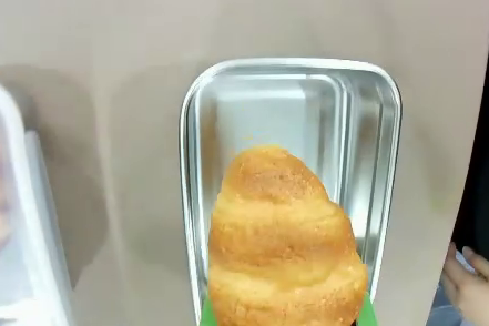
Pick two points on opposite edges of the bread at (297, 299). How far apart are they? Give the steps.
Actual size ≈ 4.6 cm
Endpoints: (207, 298), (363, 301)
Size in the image = sqrt((363 - 207)^2 + (301 - 298)^2) = 156 px
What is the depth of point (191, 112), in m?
0.19
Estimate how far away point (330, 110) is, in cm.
26.9
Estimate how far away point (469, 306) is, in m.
0.46
